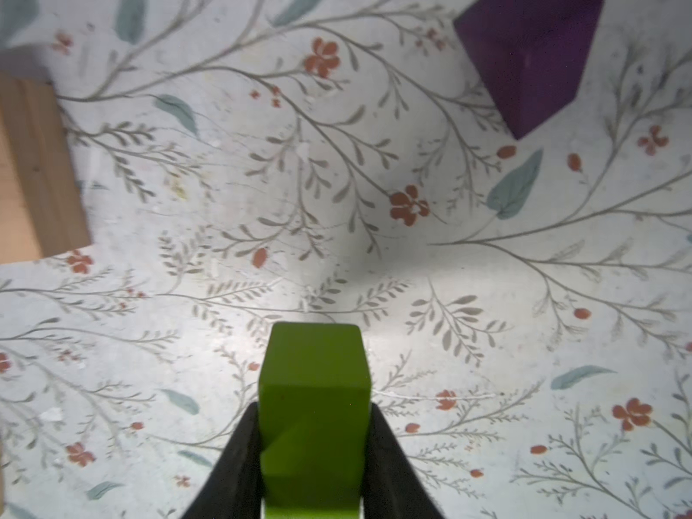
1. Distance between the green block near (x=315, y=382) and the surface at (x=455, y=314) please
Answer in centimetres.
10.8
2. I want the one farther from the camera, the green block near (x=315, y=382) or the surface at (x=656, y=379).
surface at (x=656, y=379)
3. Tell me how far into the scene the scuffed matt tabletop near (x=498, y=278) sits, measured from the camera. Answer in centimetres.
15.8
4. Work out which of the surface at (x=520, y=120) and the surface at (x=319, y=331) is closer to the camera.
surface at (x=319, y=331)
5. Length of the straight line joining the surface at (x=520, y=120) and the scuffed matt tabletop near (x=498, y=278)? Answer in centimetres.
7.0
6. the surface at (x=496, y=423) or the surface at (x=505, y=207) nearer to camera
surface at (x=505, y=207)
7. Give me the depth of the surface at (x=212, y=340). Answer in centimetres.
16.0
8. Depth of the surface at (x=455, y=314) from the viewer? Answer in centimetres.
16.1
